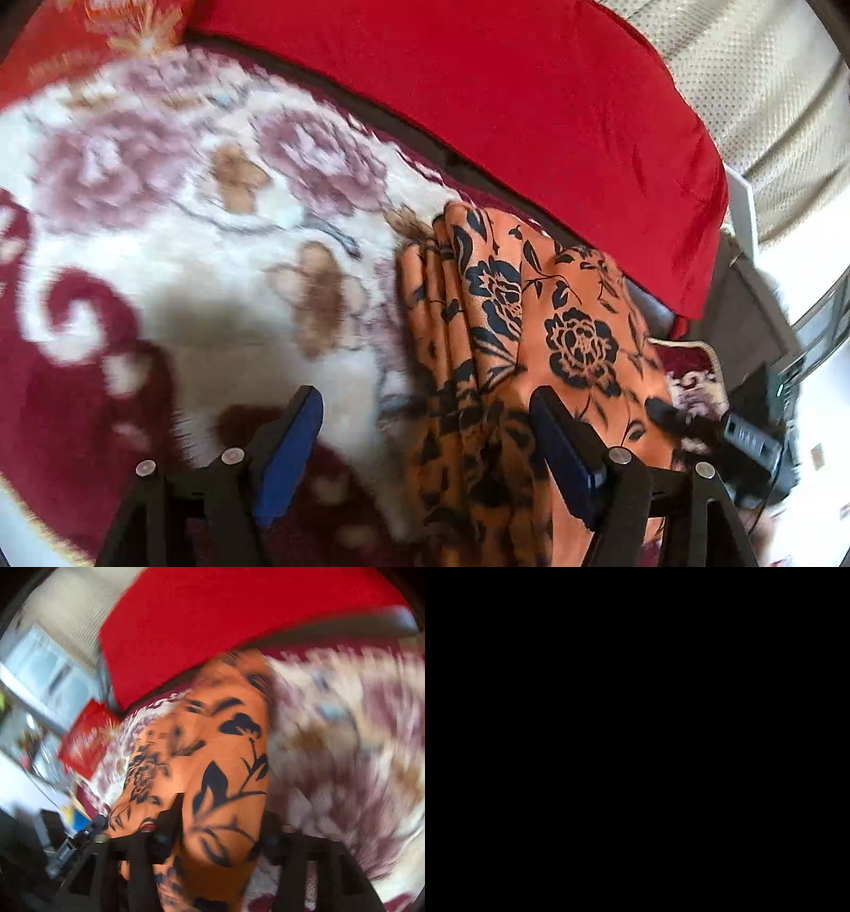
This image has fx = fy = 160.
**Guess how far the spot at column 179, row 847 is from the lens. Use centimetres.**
7.8cm.

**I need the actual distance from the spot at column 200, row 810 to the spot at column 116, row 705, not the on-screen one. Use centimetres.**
84.0cm.

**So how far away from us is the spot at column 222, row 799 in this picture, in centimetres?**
8.3cm.

